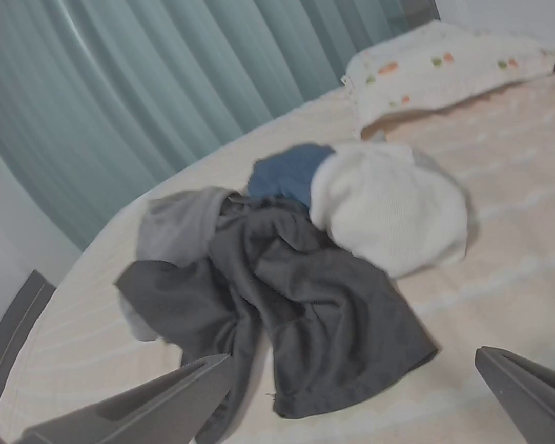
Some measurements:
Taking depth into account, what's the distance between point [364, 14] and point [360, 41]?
About 14.4 cm
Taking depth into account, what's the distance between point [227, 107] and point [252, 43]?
About 37.9 cm
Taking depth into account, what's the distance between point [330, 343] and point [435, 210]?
About 14.4 cm
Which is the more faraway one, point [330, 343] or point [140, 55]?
Point [140, 55]
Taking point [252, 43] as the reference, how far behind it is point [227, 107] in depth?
About 23.9 cm
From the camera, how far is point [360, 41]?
About 115.4 cm
